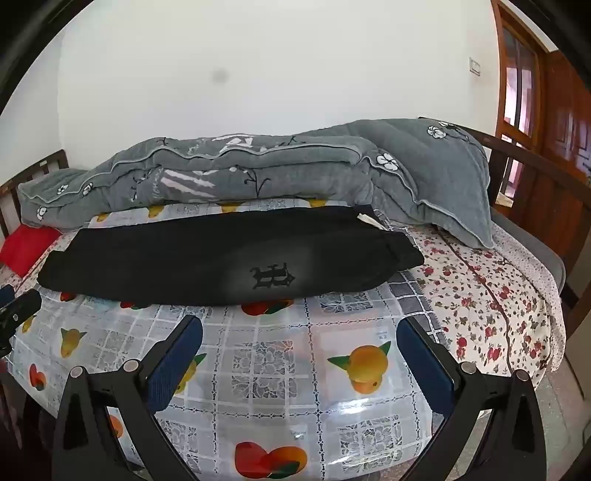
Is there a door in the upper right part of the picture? Yes, there is a wooden door at the upper right.
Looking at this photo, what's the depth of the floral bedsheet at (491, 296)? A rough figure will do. around 13 in
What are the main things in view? Folded black garment, fruit-print plastic sheet, grey blanket, floral bedsheet, wooden bed frame, red cushion, wooden door, white wall, gripper fingers
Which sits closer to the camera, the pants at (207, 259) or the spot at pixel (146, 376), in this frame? the spot at pixel (146, 376)
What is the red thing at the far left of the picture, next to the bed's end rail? A red pillow or cushion
